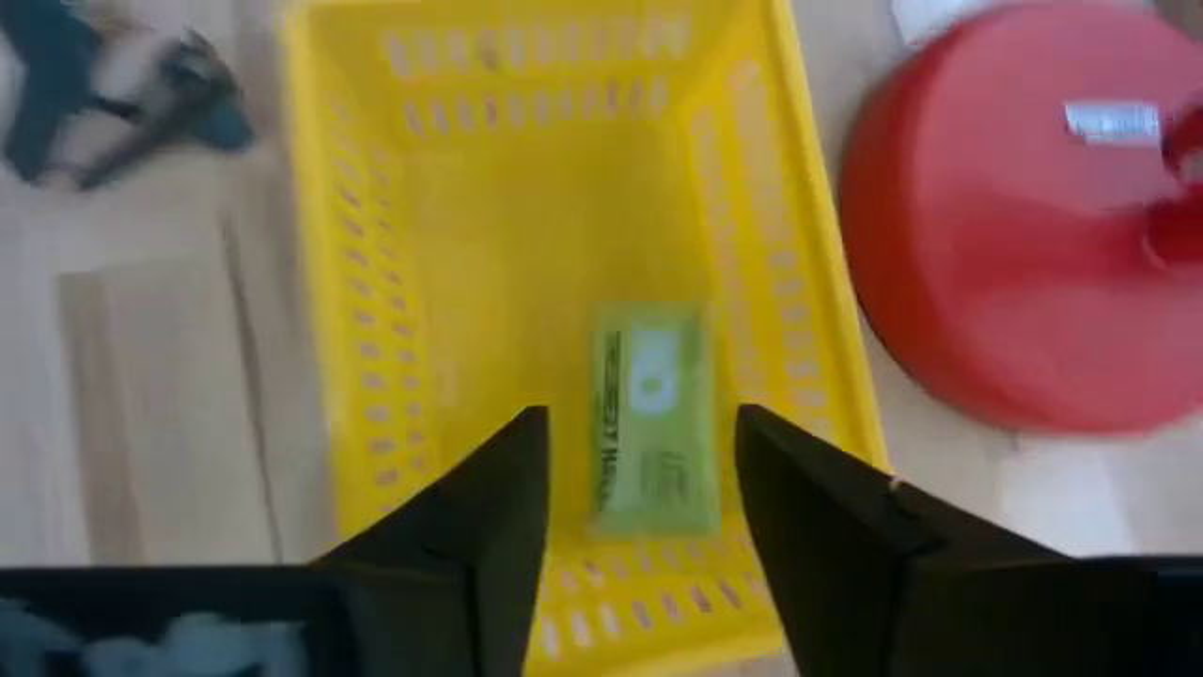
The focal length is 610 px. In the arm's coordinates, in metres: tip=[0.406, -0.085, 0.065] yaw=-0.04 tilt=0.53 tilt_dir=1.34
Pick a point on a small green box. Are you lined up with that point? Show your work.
Small green box: at (653, 418)
Going straight down, the gripper lands at: (616, 439)
Error right in the image ≈ 0.010 m
Error up in the image ≈ 0.005 m
Image right, in the arm's axes = (cos(yaw), sin(yaw)) = (cos(-0.04), sin(-0.04)) = (0.999, -0.040)
Image up, in the arm's axes = (-sin(yaw), cos(yaw)) = (0.040, 0.999)
Move = error right × image right + error up × image up = 0.010 × (0.999, -0.040) + 0.005 × (0.040, 0.999) = (0.010, 0.005) m
Goal = tip + move = (0.406, -0.085) + (0.010, 0.005) = (0.416, -0.080) m
Length of the move = √(0.010² + 0.005²) = 0.011 m
Lined up (within 0.02 m)? 0.011 < 0.02, so yes
